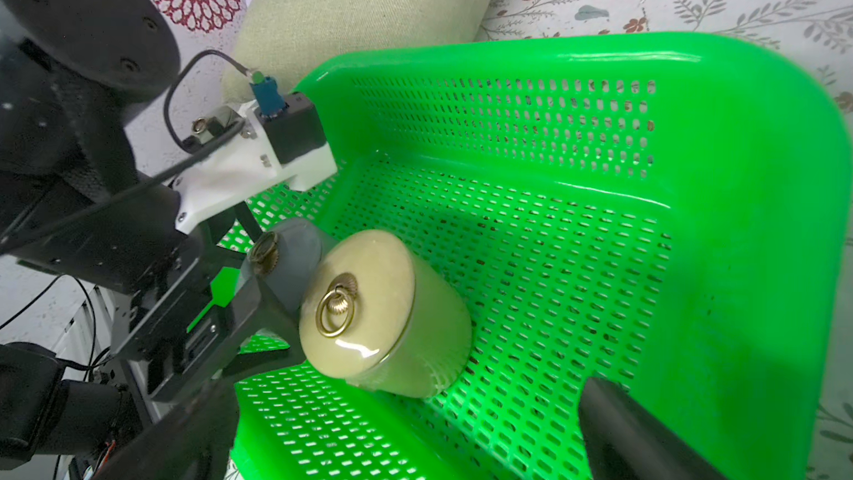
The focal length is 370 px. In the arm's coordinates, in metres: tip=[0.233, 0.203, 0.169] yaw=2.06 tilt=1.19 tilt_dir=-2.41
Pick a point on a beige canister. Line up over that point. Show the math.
Beige canister: at (384, 317)
Spot straight below the gripper: (560, 455)
Offset right in the image ≈ -0.052 m
Offset up in the image ≈ 0.051 m
Image right, in the arm's axes = (cos(yaw), sin(yaw)) = (cos(2.06), sin(2.06)) = (-0.470, 0.883)
Image up, in the arm's axes = (-sin(yaw), cos(yaw)) = (-0.883, -0.470)
Move = offset right * image right + offset up * image up = -0.052 * (-0.470, 0.883) + 0.051 * (-0.883, -0.470) = (-0.021, -0.070) m
Goal = tip + move = (0.233, 0.203) + (-0.021, -0.070) = (0.212, 0.133) m
Distance to move = sqrt((-0.021)^2 + (-0.070)^2) = 0.073 m
Lined up before moving (within 0.02 m)? 0.073 >= 0.02, so no
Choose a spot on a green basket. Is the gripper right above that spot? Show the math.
Green basket: at (616, 183)
Spot straight below the gripper: (560, 455)
Offset right in the image ≈ 0.073 m
Offset up in the image ≈ 0.137 m
Image right, in the arm's axes = (cos(yaw), sin(yaw)) = (cos(2.06), sin(2.06)) = (-0.470, 0.883)
Image up, in the arm's axes = (-sin(yaw), cos(yaw)) = (-0.883, -0.470)
Move = offset right * image right + offset up * image up = 0.073 * (-0.470, 0.883) + 0.137 * (-0.883, -0.470) = (-0.155, 0.000) m
Goal = tip + move = (0.233, 0.203) + (-0.155, 0.000) = (0.078, 0.203) m
Distance to move = sqrt((-0.155)^2 + 0.000^2) = 0.155 m
Lined up (within 0.02 m)? 0.155 >= 0.02, so no
